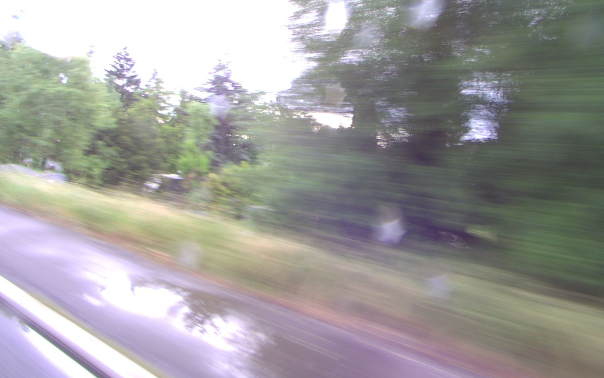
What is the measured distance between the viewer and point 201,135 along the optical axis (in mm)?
21283

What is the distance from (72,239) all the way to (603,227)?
7.65 meters

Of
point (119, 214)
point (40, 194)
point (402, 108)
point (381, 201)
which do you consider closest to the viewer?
point (402, 108)

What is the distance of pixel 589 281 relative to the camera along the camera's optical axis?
10.8 feet

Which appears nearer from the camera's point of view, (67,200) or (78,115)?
(67,200)

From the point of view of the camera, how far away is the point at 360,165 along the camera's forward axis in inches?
186

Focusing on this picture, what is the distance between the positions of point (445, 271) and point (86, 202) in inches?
261

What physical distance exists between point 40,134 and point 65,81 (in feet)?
13.2

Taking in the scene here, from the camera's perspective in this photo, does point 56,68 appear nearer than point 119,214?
No

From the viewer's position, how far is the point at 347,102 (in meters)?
4.92

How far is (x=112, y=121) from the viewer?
18759 millimetres

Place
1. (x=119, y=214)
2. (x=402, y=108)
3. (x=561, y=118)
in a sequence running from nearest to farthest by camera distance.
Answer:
(x=561, y=118) → (x=402, y=108) → (x=119, y=214)

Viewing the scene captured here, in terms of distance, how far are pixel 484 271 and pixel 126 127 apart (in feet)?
60.4

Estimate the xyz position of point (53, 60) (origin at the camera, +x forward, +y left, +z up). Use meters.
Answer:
(16.74, 11.07, 5.53)

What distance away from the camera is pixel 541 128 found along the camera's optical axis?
11.1 ft

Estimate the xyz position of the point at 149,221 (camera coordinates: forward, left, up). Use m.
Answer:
(5.90, 2.43, -0.50)

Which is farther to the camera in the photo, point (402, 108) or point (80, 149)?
point (80, 149)

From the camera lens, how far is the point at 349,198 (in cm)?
499

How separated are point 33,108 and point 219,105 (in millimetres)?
12953

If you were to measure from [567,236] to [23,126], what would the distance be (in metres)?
18.7

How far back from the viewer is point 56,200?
7102 millimetres

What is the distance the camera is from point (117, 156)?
17.7 meters

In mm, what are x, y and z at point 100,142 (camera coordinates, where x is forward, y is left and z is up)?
(17270, 9344, 2086)
